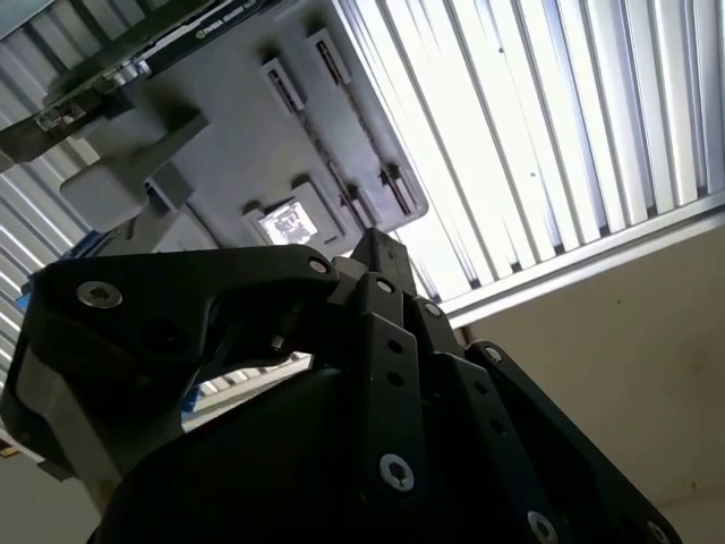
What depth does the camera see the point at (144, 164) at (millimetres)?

Approx. 231 millimetres.

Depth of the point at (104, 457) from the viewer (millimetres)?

Approx. 65 millimetres.

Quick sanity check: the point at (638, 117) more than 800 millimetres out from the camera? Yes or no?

No.

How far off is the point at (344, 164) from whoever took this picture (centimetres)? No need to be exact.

Approx. 34 centimetres.

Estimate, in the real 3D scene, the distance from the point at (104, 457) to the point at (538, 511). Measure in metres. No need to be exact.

Approx. 0.06 metres.

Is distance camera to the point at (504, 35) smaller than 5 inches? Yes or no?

No.

